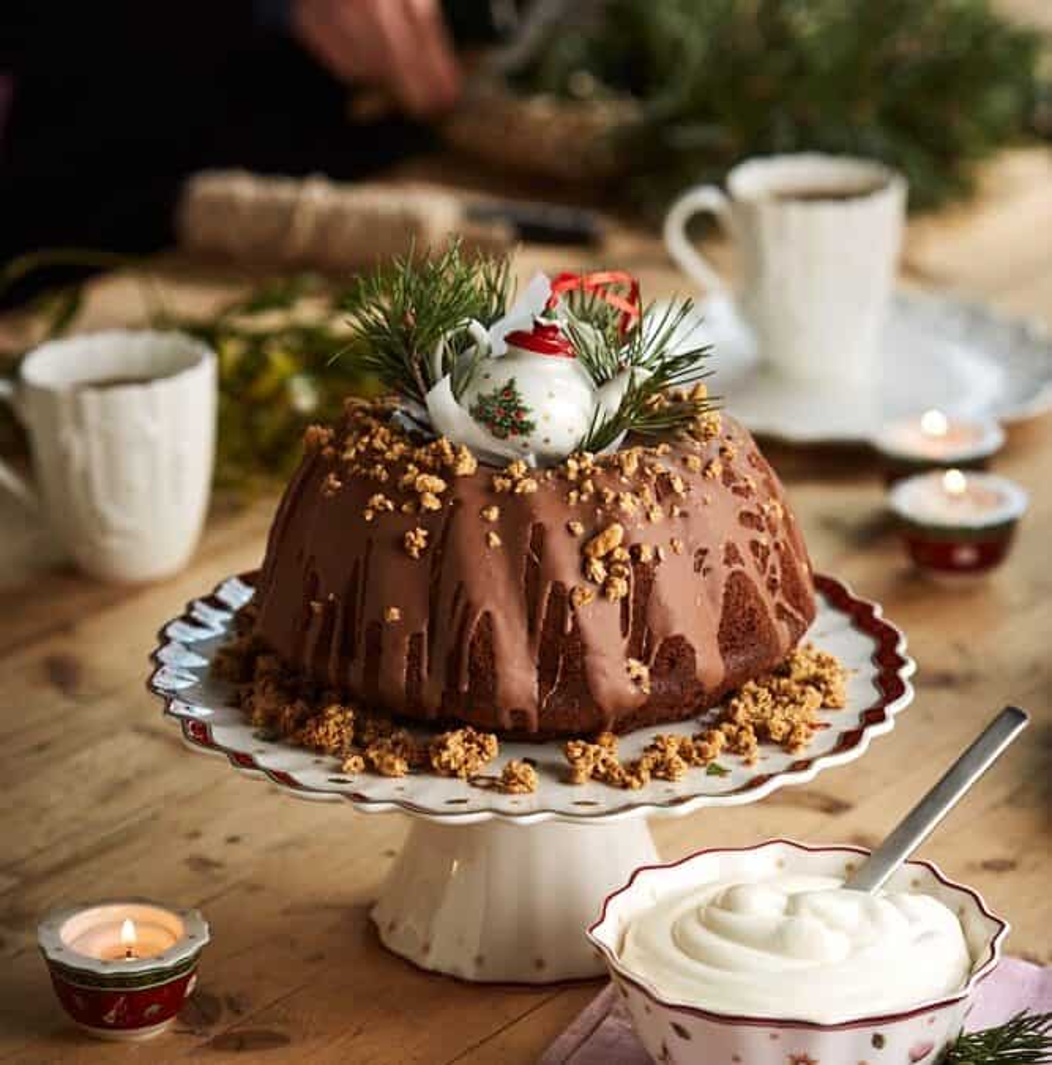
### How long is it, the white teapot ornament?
Maybe 0.081 m.

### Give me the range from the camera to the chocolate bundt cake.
Maybe 1.120 m.

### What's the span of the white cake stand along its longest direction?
0.276 m or so.

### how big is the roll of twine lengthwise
Maybe 0.217 m.

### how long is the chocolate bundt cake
It comes to about 0.205 m.

